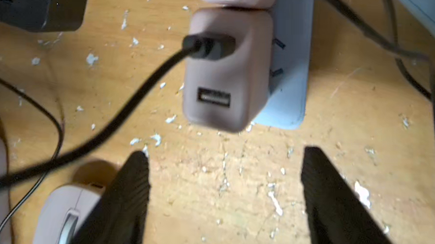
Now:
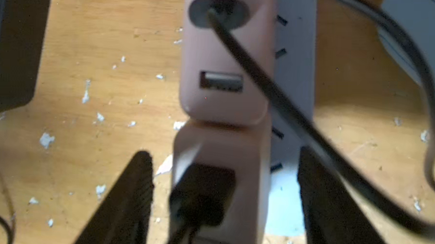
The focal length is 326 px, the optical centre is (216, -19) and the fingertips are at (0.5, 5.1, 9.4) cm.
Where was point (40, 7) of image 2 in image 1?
out of view
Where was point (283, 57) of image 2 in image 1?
out of view
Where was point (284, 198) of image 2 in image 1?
[283, 99]
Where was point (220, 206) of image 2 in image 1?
[220, 49]
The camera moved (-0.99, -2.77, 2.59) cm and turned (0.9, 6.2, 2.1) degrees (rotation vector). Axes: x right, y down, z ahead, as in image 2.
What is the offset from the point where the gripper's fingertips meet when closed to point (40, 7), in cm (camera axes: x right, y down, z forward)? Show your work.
Same point in image 1: out of view, so can't triangulate
Estimated depth ≈ 18.2 cm
Right of the camera ≈ -9.9 cm
Down from the camera ≈ 1.3 cm
From the fingertips = (right, down, depth) − fingertips = (-9.9, 1.3, 18.2) − (0.5, 5.1, 9.4) = (-10.4, -3.8, 8.8) cm
Would closing now pinch that exact spot? no
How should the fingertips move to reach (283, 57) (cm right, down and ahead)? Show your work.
Same point in image 1: out of view, so can't triangulate
Estimated depth ≈ 13.2 cm
Right of the camera ≈ 2.7 cm
Down from the camera ≈ 2.9 cm
From the fingertips = (right, down, depth) − fingertips = (2.7, 2.9, 13.2) − (0.5, 5.1, 9.4) = (2.2, -2.2, 3.8) cm
Would closing now pinch that exact spot? no
